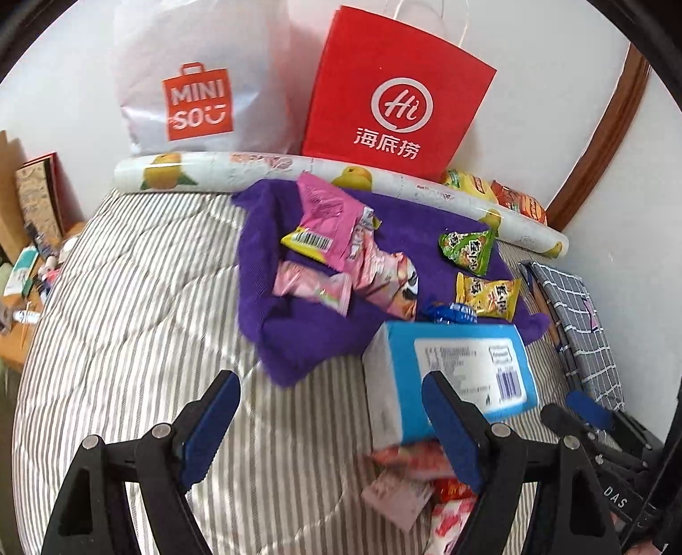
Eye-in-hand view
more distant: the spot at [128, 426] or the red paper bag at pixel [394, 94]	The red paper bag at pixel [394, 94].
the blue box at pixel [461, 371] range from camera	18.5 cm.
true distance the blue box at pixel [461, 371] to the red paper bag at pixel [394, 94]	33.0 cm.
